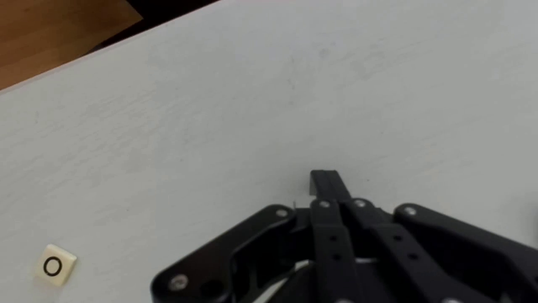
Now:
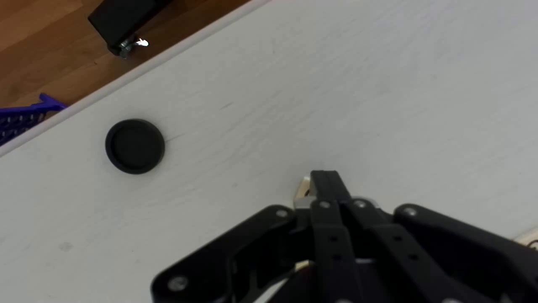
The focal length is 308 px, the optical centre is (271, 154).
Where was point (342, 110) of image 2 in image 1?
[90, 179]
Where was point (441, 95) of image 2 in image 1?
[183, 176]
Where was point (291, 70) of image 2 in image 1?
[46, 137]
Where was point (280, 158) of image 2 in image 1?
[28, 219]
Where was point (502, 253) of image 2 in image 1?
on the gripper
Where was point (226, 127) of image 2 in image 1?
out of view
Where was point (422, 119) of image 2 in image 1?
[165, 196]
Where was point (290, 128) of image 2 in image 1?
[40, 190]
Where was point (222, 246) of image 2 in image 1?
on the gripper
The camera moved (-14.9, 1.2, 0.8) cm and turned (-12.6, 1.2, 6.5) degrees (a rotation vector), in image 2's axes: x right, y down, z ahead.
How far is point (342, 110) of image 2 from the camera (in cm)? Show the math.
Match in image 1: (90, 179)
Lens distortion: small
Without the rotation = (90, 179) rotated by (12.6, -1.2, -6.5) degrees = (82, 132)
Disparity in x = 82 - 342 = -260 px
Pixels from centre = 82 - 271 = -189 px
Depth = (focal length * move right - pixels from centre * move ahead) / disparity = (308 * (-14.9) - (-189) * 0.8) / (-260) = (-4589.2 - (-151.2)) / (-260) = -4438 / (-260) = 17.1 cm
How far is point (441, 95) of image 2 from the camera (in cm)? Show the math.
Match in image 1: (183, 176)
Lens distortion: small
Without the rotation = (183, 176) rotated by (12.6, -1.2, -6.5) degrees = (175, 118)
Disparity in x = 175 - 441 = -266 px
Pixels from centre = 175 - 271 = -96 px
Depth = (focal length * move right - pixels from centre * move ahead) / disparity = (308 * (-14.9) - (-96) * 0.8) / (-266) = (-4589.2 - (-76.8)) / (-266) = -4512.4 / (-266) = 17.0 cm
